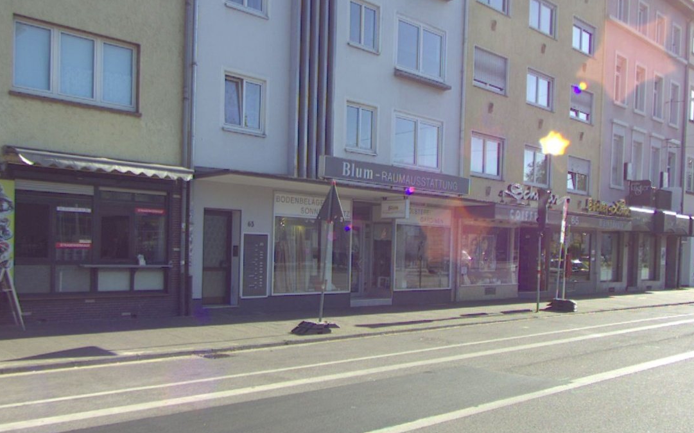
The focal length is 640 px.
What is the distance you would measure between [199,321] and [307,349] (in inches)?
132

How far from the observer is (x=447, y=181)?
1862 cm

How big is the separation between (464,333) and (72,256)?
802 centimetres

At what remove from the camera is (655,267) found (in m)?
34.6

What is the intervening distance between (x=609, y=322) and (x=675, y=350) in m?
4.73

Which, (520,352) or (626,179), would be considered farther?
(626,179)

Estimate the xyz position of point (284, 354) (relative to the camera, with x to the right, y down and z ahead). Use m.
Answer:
(-1.00, 2.11, 9.96)

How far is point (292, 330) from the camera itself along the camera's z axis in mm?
12398

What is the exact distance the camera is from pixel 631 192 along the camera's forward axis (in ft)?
103

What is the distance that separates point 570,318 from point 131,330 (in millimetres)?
11321

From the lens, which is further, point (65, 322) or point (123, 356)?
point (65, 322)

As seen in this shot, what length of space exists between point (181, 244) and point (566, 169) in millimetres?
18094

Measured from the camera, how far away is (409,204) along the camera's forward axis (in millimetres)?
17546

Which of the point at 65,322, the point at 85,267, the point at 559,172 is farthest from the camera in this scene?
the point at 559,172

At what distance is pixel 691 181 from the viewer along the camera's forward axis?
121 ft

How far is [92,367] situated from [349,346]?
14.6 feet

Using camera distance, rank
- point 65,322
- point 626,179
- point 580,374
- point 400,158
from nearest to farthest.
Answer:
point 580,374
point 65,322
point 400,158
point 626,179

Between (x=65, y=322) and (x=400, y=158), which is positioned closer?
(x=65, y=322)

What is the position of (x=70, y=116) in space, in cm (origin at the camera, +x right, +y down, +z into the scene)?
(-542, -190, 1214)

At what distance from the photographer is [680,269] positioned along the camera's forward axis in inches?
1424

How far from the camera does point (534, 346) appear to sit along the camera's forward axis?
11.5 m

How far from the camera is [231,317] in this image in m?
13.6

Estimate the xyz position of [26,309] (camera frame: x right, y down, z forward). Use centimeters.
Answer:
(-605, 167, 1138)
